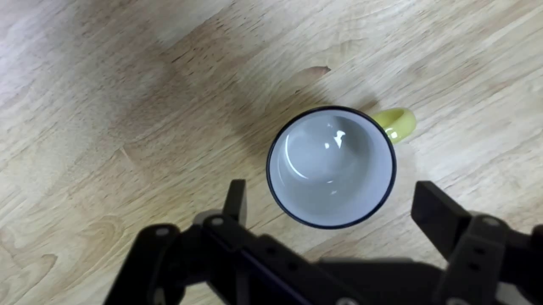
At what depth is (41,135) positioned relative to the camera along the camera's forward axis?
0.329 meters

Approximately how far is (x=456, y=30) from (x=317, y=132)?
0.511 ft

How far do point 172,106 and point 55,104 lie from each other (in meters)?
0.122

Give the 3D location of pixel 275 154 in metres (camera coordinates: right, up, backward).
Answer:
(0.002, 0.000, -0.240)

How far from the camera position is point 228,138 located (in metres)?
0.318

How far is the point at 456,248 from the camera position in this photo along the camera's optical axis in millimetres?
94

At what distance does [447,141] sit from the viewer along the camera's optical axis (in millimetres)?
309

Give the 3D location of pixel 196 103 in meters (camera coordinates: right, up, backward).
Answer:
(-0.077, 0.050, -0.312)

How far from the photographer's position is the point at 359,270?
93 mm

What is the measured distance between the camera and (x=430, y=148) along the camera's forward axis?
1.022 ft

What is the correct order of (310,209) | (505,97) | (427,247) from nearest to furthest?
(310,209)
(505,97)
(427,247)

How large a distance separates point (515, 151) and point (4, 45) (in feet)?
1.699

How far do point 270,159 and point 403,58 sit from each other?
166 millimetres

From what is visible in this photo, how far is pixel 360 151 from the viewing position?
285 mm

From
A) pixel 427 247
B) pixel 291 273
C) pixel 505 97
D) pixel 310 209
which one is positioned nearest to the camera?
pixel 291 273

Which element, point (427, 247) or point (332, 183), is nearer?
point (332, 183)

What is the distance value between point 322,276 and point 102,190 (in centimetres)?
32.9

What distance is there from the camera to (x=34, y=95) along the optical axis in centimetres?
32.0

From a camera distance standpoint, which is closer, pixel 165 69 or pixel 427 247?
pixel 165 69

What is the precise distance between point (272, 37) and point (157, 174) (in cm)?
18.5

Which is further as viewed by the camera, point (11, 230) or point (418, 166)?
point (11, 230)

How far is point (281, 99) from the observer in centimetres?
30.6

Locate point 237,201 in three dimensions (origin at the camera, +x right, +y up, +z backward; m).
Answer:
(-0.015, -0.020, -0.134)
